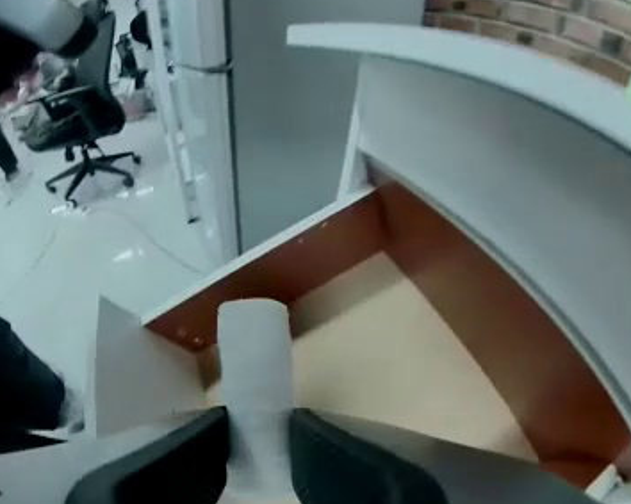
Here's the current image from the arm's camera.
Prompt: Would you say pixel [22, 227] sits under 50 cm away from the camera? True or false?
Response: False

Prompt: What's the depth of pixel [102, 198] in this frame?
Response: Roughly 117.6 cm

Prompt: Can you tell how far the small white cylinder seen at [255, 344] is from the camera?
Response: Roughly 10.7 cm

Prompt: Depth check: is pixel [498, 276] in front of pixel [239, 123] from the camera's point of view? True or false?
Response: True

Prompt: Depth estimate for the open wooden drawer seen at [405, 348], please.
Response: Roughly 27.8 cm

